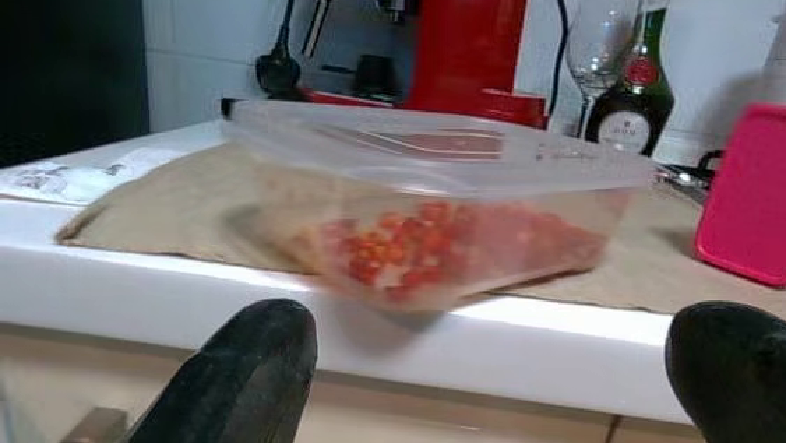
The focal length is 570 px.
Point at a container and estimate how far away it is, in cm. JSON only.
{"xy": [420, 211], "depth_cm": 18.8}
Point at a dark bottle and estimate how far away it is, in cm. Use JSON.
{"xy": [628, 118], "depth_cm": 65.0}
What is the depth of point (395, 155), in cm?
17.4
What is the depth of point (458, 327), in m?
0.231
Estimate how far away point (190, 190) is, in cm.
31.5
